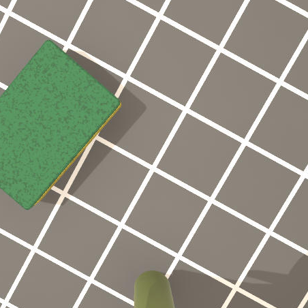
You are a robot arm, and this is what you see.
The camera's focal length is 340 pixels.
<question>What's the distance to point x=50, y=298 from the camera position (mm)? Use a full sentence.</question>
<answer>From the look of it, point x=50, y=298 is 227 millimetres from the camera.</answer>
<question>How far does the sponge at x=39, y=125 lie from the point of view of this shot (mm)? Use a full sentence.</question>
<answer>The sponge at x=39, y=125 appears at a camera distance of 193 millimetres.</answer>
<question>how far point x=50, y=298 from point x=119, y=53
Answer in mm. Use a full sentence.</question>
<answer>The 3D distance between point x=50, y=298 and point x=119, y=53 comes to 169 millimetres.</answer>
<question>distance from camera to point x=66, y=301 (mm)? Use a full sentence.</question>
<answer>The z-distance from the camera to point x=66, y=301 is 228 millimetres.</answer>
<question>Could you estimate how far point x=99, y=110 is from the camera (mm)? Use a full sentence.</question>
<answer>The camera is separated from point x=99, y=110 by 194 millimetres.</answer>
